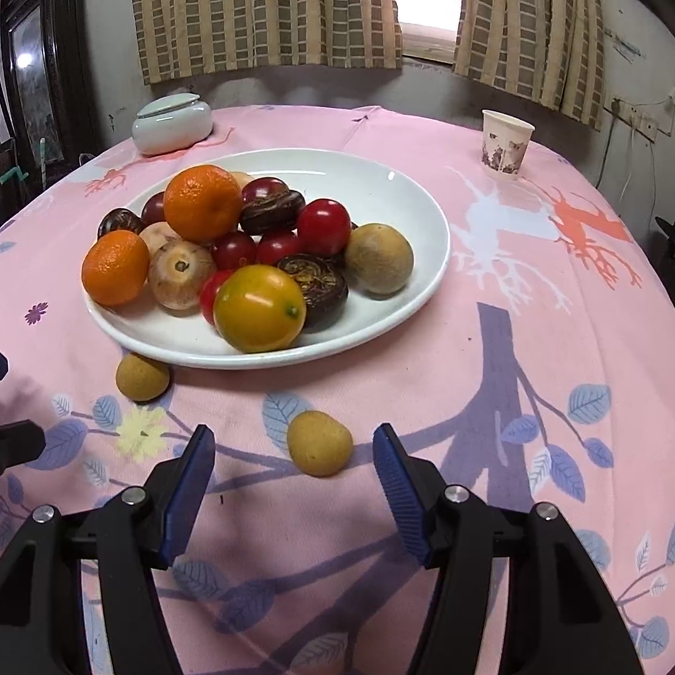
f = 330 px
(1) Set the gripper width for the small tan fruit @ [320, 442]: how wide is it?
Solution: 2.8 cm.
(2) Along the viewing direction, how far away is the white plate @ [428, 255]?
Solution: 18.4 cm.
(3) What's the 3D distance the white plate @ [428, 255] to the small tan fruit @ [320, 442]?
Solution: 13.3 cm.
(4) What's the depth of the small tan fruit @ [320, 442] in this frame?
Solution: 12.2 cm.
